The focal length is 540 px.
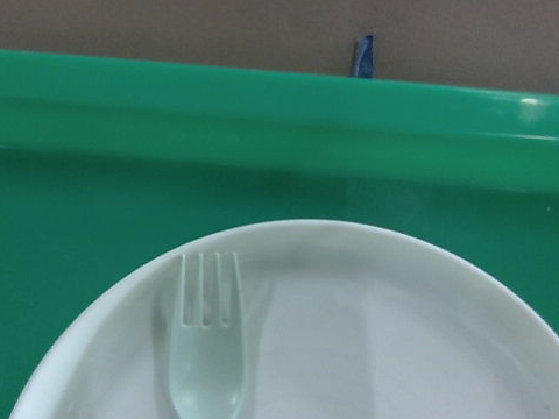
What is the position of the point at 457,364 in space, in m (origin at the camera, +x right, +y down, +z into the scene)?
(0.052, 0.046, 0.165)

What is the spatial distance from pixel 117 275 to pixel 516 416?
0.127 metres

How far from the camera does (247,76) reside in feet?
0.469

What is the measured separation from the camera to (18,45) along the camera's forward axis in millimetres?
170

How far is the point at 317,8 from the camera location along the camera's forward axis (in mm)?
175

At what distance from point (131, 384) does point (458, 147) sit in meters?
0.119

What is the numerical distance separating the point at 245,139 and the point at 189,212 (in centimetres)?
2.9

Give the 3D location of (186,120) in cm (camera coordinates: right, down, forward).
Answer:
(-2.7, -2.6, 15.5)

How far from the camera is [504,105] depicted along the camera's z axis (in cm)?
15.1

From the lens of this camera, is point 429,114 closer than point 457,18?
Yes

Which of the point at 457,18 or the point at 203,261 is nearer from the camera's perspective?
the point at 203,261

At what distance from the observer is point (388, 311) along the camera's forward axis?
164 mm

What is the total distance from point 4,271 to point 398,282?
0.399 ft

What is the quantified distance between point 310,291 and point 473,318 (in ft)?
0.159

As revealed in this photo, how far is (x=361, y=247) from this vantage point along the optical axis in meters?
0.159

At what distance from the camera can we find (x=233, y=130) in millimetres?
159

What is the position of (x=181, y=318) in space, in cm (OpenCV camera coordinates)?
(-2.9, 3.2, 15.7)

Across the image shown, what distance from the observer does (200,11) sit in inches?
6.80

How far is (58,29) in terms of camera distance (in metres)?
0.170

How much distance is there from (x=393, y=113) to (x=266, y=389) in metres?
0.087

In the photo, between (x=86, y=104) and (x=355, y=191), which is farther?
(x=355, y=191)
